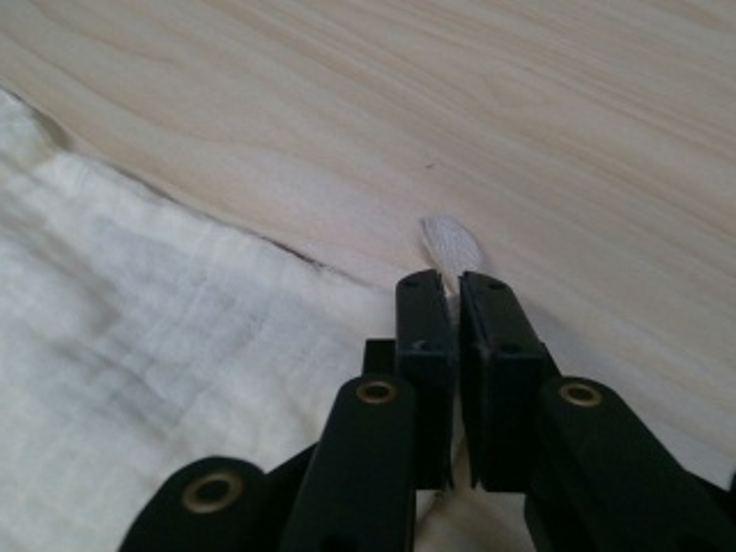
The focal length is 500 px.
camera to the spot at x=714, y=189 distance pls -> Around 0.123 metres.
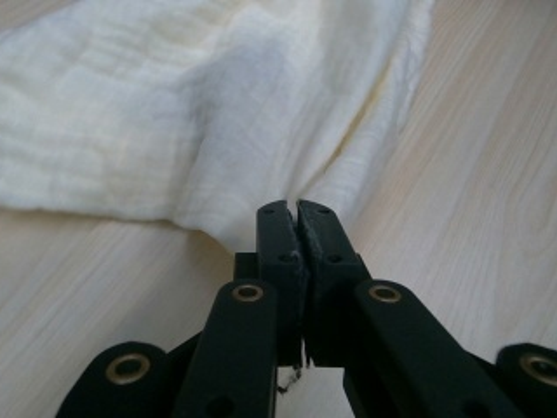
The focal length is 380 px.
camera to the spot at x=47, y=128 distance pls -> Around 0.132 metres.
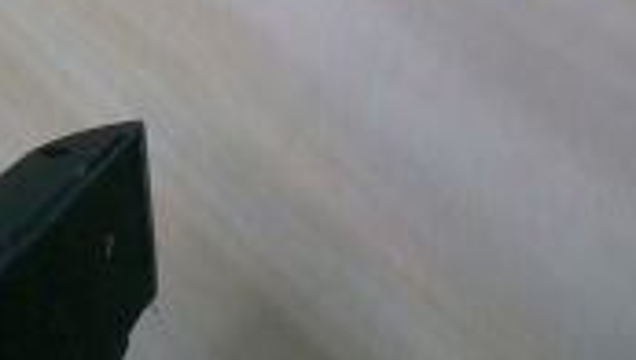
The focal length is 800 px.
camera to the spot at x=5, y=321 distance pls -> Around 0.065 metres.
